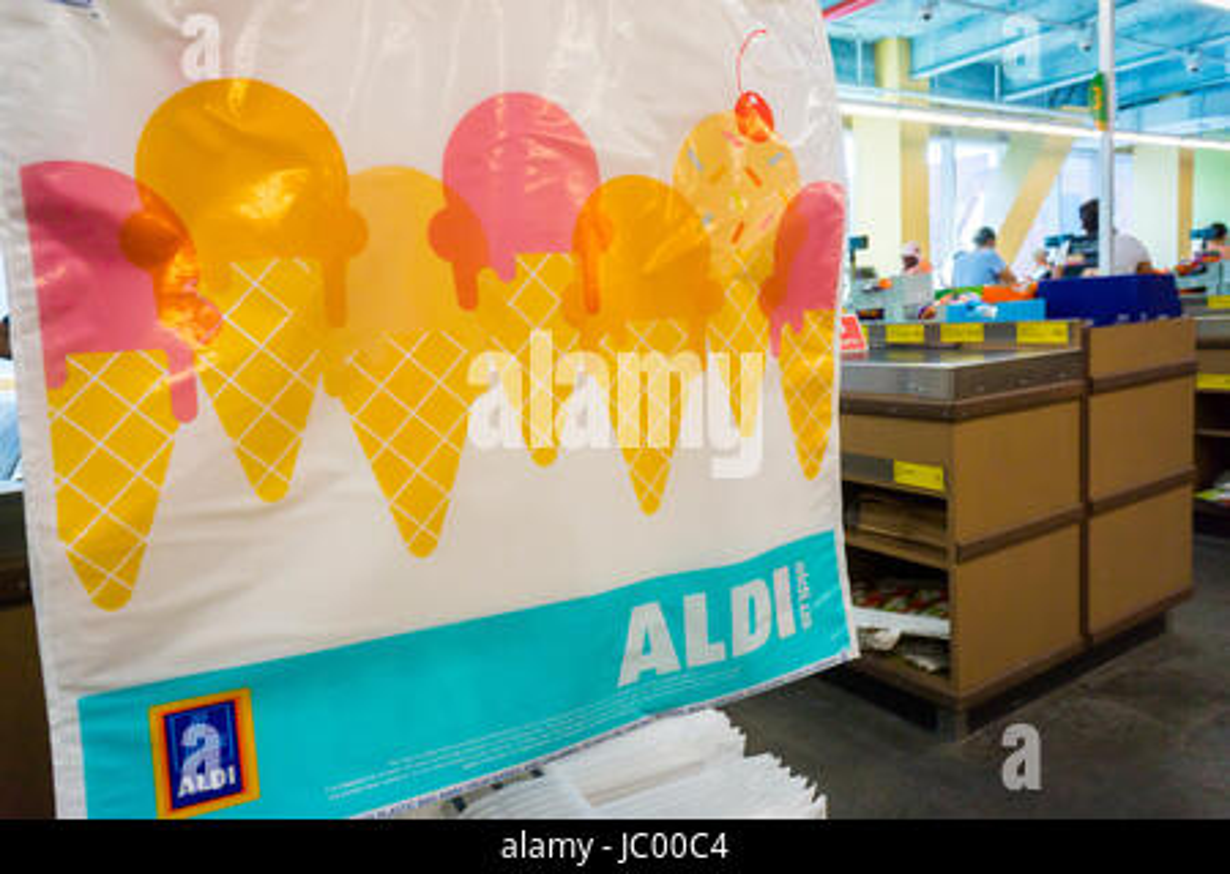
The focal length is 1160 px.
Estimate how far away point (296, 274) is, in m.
1.077
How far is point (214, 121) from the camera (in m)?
1.028
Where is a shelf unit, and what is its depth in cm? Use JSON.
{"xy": [1040, 495], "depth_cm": 287.3}
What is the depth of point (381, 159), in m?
1.103
